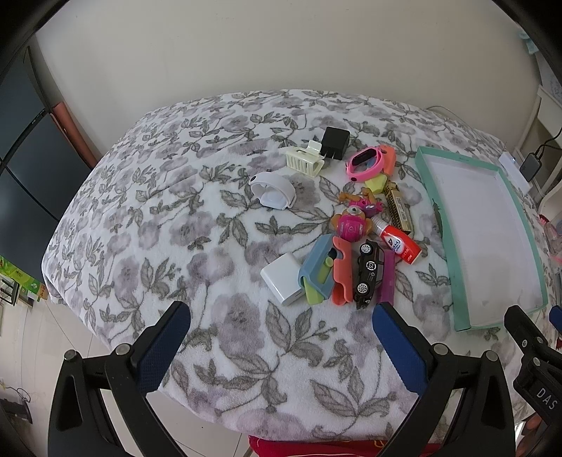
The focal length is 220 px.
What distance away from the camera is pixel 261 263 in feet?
0.832

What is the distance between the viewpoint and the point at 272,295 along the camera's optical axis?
0.233m

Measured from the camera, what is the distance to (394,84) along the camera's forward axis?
1.307ft

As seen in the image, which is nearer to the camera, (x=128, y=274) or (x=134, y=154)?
(x=128, y=274)

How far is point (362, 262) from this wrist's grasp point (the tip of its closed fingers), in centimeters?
11.4

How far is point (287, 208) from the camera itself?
288 millimetres

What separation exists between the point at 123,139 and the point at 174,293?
649mm

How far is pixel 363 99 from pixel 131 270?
0.612 metres

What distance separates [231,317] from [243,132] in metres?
0.354

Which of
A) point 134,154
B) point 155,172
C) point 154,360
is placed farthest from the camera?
point 134,154

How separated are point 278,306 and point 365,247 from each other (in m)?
0.112

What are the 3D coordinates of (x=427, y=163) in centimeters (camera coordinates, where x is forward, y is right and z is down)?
(29.6, 25.9, -13.7)

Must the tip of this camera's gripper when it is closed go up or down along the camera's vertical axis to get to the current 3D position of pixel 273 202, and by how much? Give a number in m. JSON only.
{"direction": "up", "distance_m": 0.087}

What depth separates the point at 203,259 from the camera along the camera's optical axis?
0.264 meters

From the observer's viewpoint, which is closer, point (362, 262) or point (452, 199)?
point (362, 262)

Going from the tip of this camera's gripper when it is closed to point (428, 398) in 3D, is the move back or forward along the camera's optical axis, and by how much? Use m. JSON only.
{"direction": "back", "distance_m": 0.090}

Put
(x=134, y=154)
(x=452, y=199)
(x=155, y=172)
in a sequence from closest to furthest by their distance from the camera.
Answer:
(x=452, y=199) → (x=155, y=172) → (x=134, y=154)

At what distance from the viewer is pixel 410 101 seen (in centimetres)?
41.9

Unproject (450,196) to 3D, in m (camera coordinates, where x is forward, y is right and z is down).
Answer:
(0.261, 0.272, -0.073)

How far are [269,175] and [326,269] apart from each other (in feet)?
0.441

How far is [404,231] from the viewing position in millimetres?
230

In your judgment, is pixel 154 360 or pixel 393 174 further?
pixel 393 174

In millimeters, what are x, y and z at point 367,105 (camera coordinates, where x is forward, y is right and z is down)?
(407, 207, -322)

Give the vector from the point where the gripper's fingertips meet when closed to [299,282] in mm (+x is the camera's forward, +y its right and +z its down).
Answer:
(74, 18, 5)

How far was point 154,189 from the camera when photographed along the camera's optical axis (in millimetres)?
349

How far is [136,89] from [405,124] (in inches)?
37.79

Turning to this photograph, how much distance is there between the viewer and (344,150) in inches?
12.55
